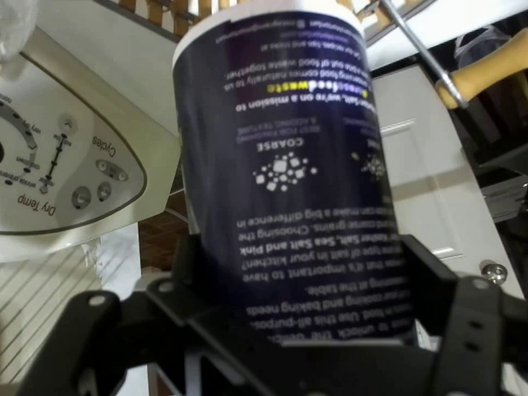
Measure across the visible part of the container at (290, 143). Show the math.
Real span ≈ 7.1 cm
Opposite edges: (186, 199), (385, 162)
Apparent span = √((385 - 186)² + (199 - 162)²) = 202 px
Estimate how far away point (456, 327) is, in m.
0.09
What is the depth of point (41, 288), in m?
0.66
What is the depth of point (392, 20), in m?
0.23
